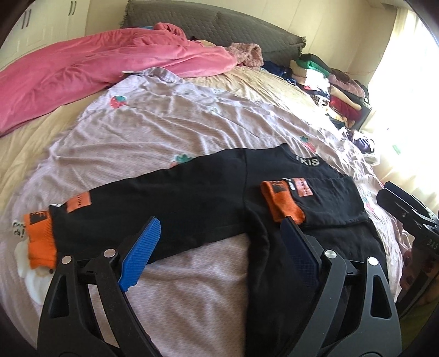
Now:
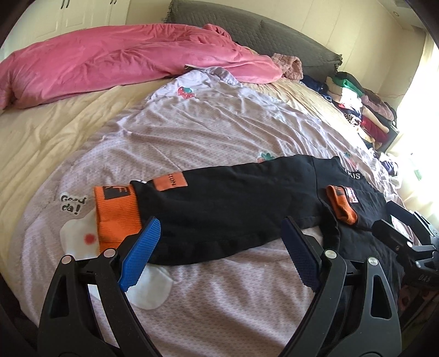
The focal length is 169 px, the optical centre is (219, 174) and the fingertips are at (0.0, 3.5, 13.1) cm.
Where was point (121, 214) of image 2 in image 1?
[41, 235]
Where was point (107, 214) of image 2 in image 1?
[33, 236]
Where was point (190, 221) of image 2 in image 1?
[86, 240]
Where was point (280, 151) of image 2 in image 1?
[201, 150]
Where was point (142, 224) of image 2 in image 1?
[55, 243]
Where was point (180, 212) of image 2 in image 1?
[78, 232]
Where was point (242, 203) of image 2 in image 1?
[137, 218]
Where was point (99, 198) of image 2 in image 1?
[27, 223]
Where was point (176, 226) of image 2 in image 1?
[76, 245]
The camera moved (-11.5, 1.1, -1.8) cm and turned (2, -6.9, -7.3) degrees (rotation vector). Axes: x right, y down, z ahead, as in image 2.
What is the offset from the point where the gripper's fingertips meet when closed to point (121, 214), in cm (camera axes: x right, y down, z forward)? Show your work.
In image 1: (41, 235)
Lens distortion: too large to triangulate
Depth ≈ 15.2 cm
Right of the camera ≈ -10.2 cm
Down from the camera ≈ 4.1 cm
From the fingertips = (right, down, depth) − fingertips = (-10.2, 4.1, 15.2) − (0.0, 3.5, 13.1) = (-10.2, 0.6, 2.1) cm
Between the fingers? no
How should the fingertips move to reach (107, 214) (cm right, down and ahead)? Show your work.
In image 1: (33, 236)
Lens distortion: too large to triangulate
Depth ≈ 14.2 cm
Right of the camera ≈ -11.4 cm
Down from the camera ≈ 4.0 cm
From the fingertips = (right, down, depth) − fingertips = (-11.4, 4.0, 14.2) − (0.0, 3.5, 13.1) = (-11.4, 0.5, 1.1) cm
Between the fingers? no
